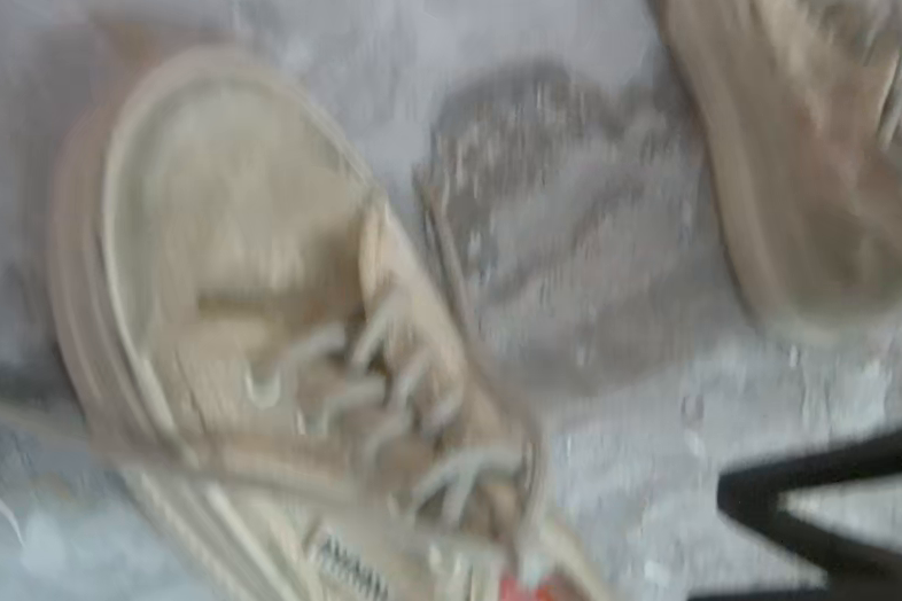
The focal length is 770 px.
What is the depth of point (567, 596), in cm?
19.4
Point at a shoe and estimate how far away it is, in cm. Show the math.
Pixel: (258, 332)
Edge pixels: (220, 589), (511, 396)
Span in pixels = sqrt((511 - 220)^2 + (589 - 396)^2) = 349 px
Physical span ≈ 8.8 cm
Depth = focal length * physical span / span in pixels = 770 * 8.8 / 349 = 19.4 cm
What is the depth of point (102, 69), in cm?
23.6
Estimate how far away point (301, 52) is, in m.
0.27
